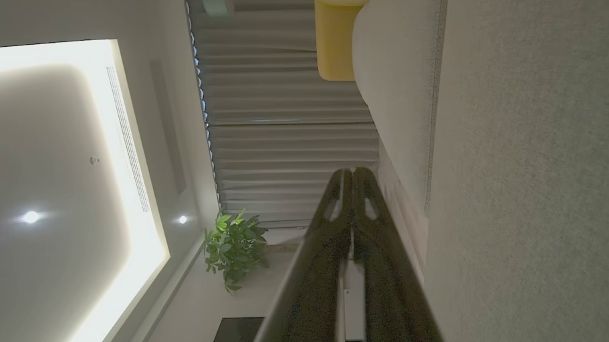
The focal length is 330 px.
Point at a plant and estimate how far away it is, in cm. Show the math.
Pixel: (234, 241)
Opposite edges: (207, 267), (260, 227)
Apparent span = √((260 − 207)² + (267 − 227)²) = 66 px
Physical span ≈ 69.8 cm
Distance from the camera = focal length × physical span ÷ apparent span = 330 × 69.8 ÷ 66 = 349.0 cm
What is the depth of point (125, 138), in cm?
297.6
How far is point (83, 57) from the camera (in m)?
2.517
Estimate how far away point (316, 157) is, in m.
4.005
